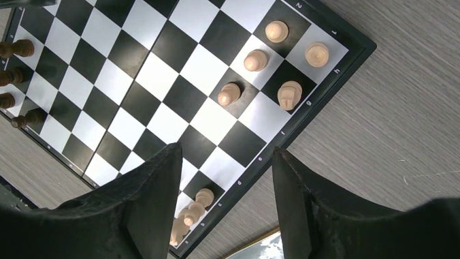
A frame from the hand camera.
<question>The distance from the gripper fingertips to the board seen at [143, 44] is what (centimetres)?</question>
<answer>15.0 cm</answer>
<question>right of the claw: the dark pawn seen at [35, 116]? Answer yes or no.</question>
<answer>no</answer>
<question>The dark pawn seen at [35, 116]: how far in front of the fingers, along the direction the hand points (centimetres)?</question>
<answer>11.2 cm</answer>
